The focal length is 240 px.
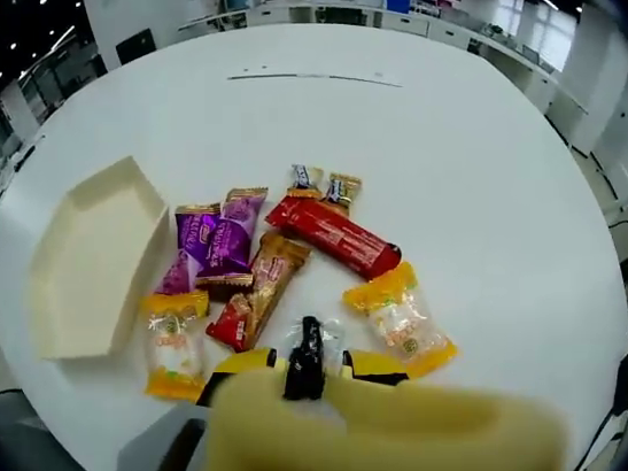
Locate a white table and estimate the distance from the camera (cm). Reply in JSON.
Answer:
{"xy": [464, 130], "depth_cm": 25.8}

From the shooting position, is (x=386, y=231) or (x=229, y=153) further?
(x=229, y=153)

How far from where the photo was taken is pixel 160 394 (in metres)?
0.106

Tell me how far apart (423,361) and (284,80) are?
1.284 ft

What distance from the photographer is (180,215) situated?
167mm

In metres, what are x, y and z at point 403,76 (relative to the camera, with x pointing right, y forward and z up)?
(0.160, 0.344, 0.285)

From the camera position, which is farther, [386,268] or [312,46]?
[312,46]

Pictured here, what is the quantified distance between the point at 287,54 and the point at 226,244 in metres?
0.465

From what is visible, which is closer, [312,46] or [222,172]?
[222,172]

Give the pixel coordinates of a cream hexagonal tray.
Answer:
(85, 263)

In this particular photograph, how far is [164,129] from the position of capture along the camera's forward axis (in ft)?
0.891

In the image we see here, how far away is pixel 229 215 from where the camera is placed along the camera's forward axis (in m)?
0.164

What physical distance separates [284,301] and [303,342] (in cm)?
3.3

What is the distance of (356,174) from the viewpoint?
0.210 m

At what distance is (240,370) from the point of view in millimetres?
80

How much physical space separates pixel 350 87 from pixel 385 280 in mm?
290

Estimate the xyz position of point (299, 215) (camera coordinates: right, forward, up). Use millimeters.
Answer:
(-11, 171, 14)

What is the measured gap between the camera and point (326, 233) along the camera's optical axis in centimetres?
16.3

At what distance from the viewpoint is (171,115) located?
29.1 cm
